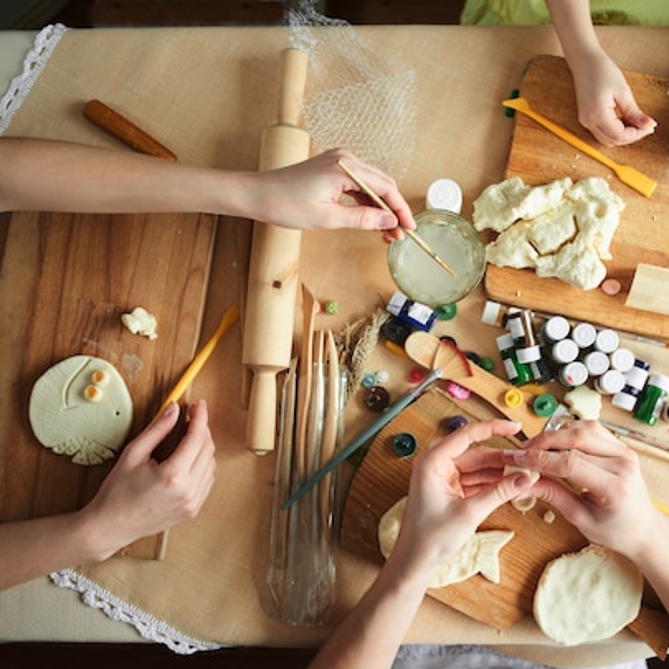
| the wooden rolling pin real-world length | 1.4 feet |
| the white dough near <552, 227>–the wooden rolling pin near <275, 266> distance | 1.0 feet |
